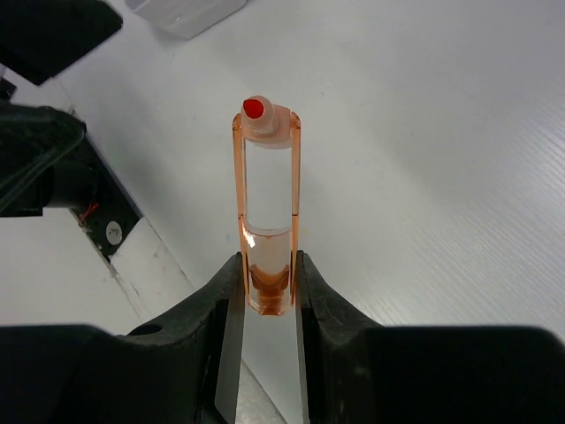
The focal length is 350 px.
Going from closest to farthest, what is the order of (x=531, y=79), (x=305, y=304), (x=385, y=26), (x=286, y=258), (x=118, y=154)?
(x=305, y=304) → (x=286, y=258) → (x=531, y=79) → (x=385, y=26) → (x=118, y=154)

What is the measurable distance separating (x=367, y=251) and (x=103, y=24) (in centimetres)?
23.8

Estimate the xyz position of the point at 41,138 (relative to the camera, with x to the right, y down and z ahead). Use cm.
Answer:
(-9.0, -2.7, 12.9)

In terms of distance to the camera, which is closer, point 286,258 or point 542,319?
point 286,258

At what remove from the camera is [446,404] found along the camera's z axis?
0.029m

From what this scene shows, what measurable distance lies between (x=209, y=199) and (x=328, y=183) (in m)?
0.136

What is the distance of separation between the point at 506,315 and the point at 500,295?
15 millimetres

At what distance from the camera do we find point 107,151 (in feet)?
1.495

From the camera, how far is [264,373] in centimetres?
34.8

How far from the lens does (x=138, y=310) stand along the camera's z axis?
1.430ft

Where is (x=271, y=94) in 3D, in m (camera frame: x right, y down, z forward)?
(-0.010, -0.113, 0.337)

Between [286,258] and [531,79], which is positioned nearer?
[286,258]

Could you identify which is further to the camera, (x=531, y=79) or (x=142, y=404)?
(x=531, y=79)

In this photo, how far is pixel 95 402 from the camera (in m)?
0.037

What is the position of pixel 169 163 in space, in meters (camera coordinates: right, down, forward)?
(-0.131, -0.056, 0.403)

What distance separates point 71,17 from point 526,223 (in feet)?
0.975

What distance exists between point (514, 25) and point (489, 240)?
0.498 feet

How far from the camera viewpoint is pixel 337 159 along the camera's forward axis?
0.307 metres

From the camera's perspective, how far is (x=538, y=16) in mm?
236

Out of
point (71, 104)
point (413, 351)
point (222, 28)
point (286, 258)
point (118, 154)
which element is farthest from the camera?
point (71, 104)

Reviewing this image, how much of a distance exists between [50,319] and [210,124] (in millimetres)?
414

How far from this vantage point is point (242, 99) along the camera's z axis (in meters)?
0.353

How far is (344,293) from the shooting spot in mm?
306
